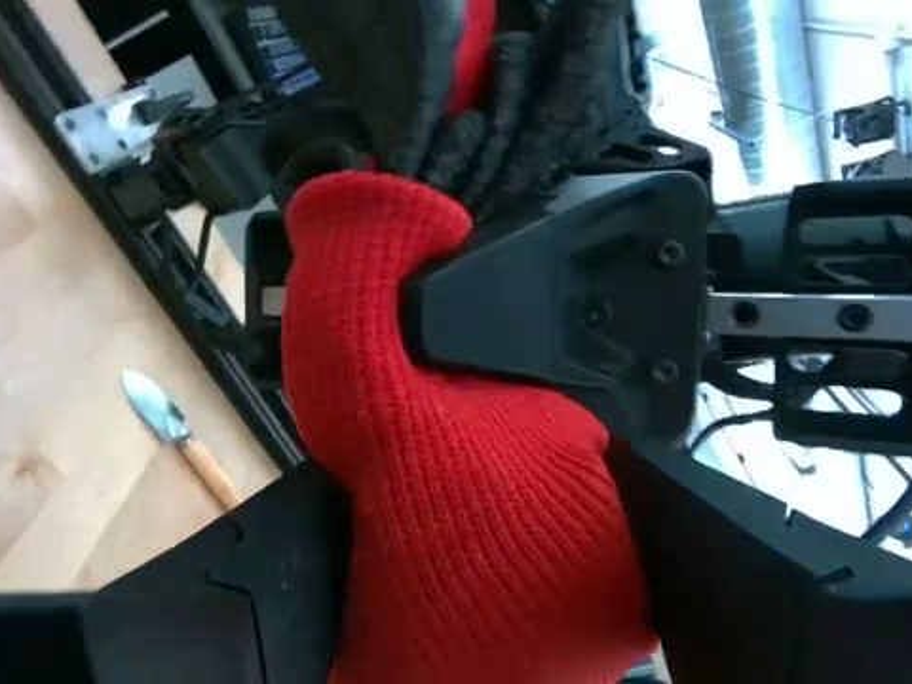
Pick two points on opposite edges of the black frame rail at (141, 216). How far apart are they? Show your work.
Real size ~ 5.7 cm
Edges: (113, 237), (164, 200)
Size in the image = sqrt((164 - 113)**2 + (237 - 200)**2) = 63 px
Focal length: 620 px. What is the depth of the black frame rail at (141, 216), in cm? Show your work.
Distance = focal length * real size / size in the image = 620 * 5.7 / 63 = 56.1 cm
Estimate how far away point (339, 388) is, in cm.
8.7
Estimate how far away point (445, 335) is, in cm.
9.6
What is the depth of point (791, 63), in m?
3.469
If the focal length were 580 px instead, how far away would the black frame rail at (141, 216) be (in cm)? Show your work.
Distance = focal length * real size / size in the image = 580 * 5.7 / 63 = 52.5 cm
